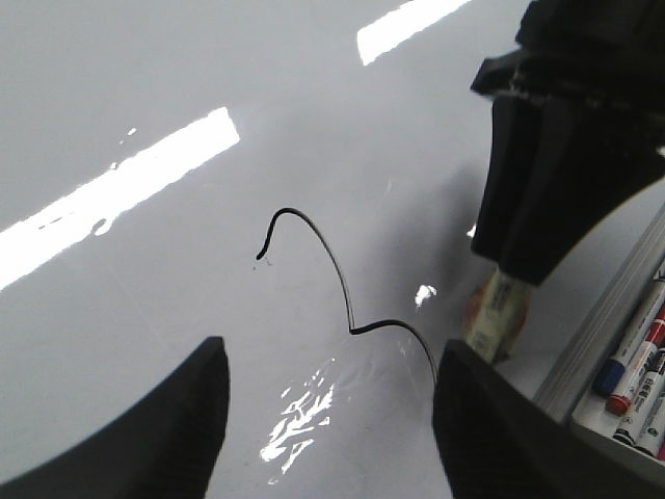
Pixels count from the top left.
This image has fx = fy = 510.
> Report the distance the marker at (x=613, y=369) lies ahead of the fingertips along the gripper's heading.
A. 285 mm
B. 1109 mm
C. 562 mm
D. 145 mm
A
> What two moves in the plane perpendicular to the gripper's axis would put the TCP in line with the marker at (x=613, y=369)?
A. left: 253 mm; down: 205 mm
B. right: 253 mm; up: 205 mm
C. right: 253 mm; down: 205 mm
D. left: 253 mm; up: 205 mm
C
